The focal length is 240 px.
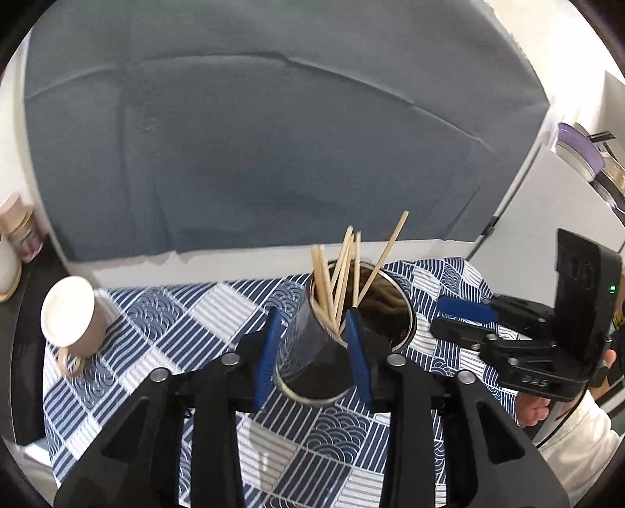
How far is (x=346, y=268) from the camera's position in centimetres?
23.0

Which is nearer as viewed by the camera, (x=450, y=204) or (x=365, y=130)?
(x=365, y=130)

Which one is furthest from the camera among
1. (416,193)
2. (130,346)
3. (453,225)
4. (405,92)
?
(453,225)

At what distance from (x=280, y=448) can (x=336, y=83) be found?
455mm

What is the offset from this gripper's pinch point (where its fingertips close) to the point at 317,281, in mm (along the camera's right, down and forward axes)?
(5, -13, 72)

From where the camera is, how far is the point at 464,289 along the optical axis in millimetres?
536

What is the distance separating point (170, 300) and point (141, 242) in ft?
0.367

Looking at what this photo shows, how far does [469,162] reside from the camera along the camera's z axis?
437 millimetres

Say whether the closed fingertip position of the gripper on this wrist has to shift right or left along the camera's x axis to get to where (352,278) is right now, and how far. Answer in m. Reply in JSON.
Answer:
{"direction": "right", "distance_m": 0.042}

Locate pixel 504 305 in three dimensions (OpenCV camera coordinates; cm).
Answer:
(17.6, 4.6, 16.4)

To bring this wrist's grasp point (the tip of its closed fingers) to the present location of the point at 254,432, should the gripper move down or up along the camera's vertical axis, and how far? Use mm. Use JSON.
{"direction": "down", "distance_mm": 175}

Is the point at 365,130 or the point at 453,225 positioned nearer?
the point at 365,130

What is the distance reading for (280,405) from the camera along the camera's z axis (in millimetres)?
256

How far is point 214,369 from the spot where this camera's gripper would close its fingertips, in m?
0.066

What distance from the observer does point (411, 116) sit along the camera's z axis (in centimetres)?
31.7

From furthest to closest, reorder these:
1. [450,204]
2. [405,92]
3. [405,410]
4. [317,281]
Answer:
[450,204]
[405,92]
[317,281]
[405,410]

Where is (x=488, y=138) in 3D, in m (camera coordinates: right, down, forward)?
(0.409, -0.269, 0.398)

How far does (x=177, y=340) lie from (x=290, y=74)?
368 millimetres

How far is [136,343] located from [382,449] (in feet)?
1.183

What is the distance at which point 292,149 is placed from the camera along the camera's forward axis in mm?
308

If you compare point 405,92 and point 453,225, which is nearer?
point 405,92

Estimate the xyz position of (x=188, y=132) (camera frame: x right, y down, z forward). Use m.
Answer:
(-0.150, -0.149, 0.239)

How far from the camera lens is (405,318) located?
212 mm

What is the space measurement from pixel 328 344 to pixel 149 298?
281 millimetres

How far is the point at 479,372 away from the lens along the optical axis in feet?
1.170

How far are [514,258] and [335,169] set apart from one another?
79.4 centimetres

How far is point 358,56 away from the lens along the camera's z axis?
227 mm
